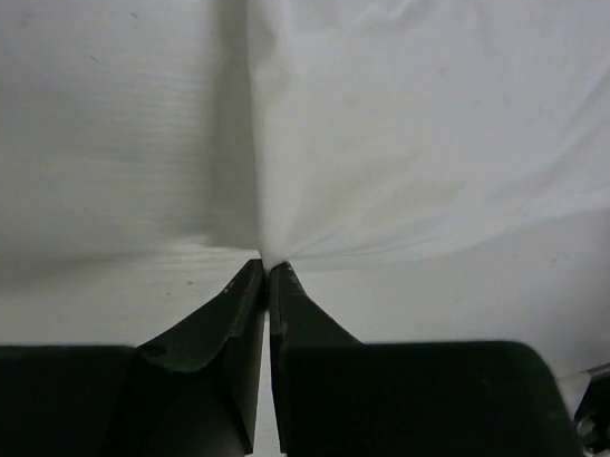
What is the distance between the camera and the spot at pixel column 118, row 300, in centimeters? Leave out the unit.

16.2

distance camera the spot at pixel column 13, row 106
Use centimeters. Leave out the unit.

12.4

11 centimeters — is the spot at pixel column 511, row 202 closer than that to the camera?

No

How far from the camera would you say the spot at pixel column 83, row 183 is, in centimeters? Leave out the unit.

14.1

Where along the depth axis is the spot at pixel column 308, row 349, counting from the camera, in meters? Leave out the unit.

0.034

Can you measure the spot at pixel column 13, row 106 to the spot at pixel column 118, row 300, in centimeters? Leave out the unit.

7.6

